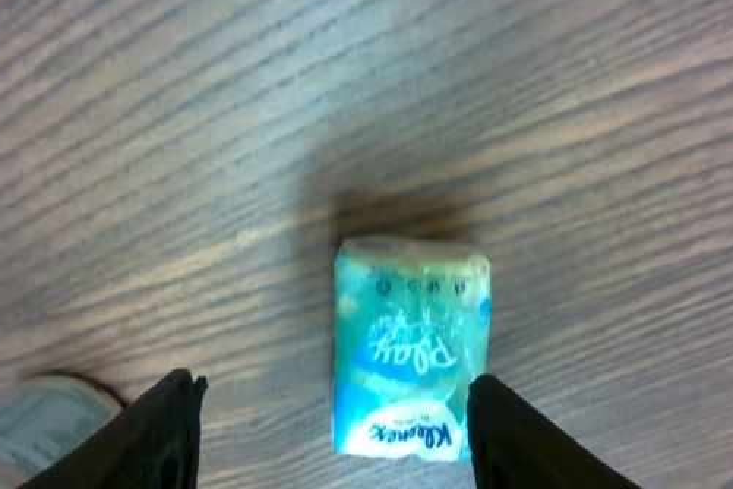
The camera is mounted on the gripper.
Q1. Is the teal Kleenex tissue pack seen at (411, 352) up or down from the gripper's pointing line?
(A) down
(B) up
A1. A

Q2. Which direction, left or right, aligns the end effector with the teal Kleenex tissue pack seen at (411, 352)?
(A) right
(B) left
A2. A

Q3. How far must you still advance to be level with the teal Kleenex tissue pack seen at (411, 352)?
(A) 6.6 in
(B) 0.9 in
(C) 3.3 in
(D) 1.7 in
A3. D

